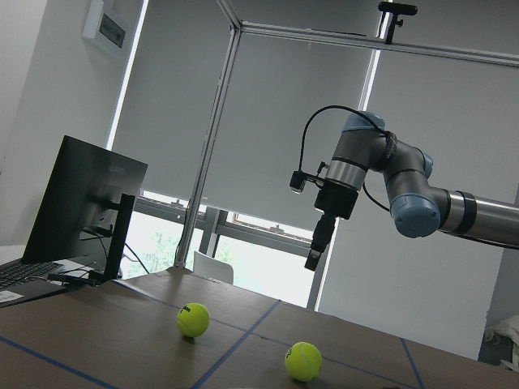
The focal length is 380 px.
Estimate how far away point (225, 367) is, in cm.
68.1
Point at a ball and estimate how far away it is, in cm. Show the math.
Position in the image: (303, 361)
Edge pixels: (285, 361), (321, 361)
Size in the image = 321 - 285 = 36 px
Physical size ≈ 6.7 cm
Distance from the camera = focal length × physical size / size in the image = 380 × 6.7 / 36 = 70.7 cm
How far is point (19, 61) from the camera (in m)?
1.929
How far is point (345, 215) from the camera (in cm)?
69.4
